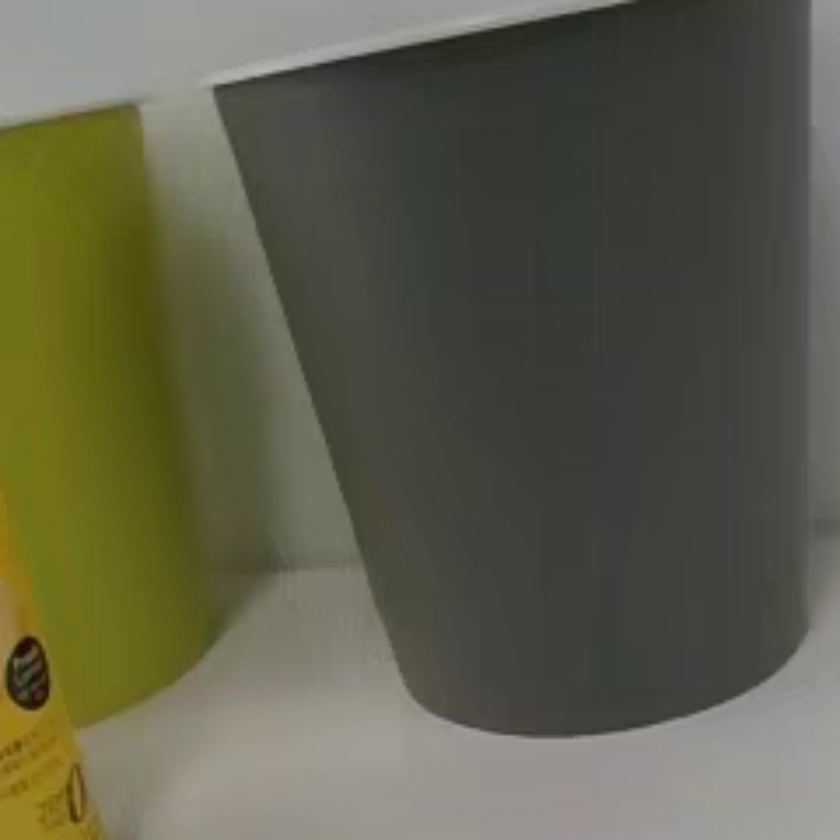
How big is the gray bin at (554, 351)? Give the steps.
Real size ≈ 22.8 cm
Edges: (510, 26), (641, 721)
Apparent size = √((641 − 510)² + (721 − 26)²) = 707 px
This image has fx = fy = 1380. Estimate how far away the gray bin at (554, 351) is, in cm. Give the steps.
Distance from the camera = focal length × real size ÷ apparent size = 1380 × 22.8 ÷ 707 = 44.5 cm
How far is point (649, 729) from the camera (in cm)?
46.8
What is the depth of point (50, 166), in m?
0.482
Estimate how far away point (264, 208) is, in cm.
44.5
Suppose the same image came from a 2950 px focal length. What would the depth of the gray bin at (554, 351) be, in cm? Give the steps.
Distance from the camera = focal length × real size ÷ apparent size = 2950 × 22.8 ÷ 707 = 95.1 cm
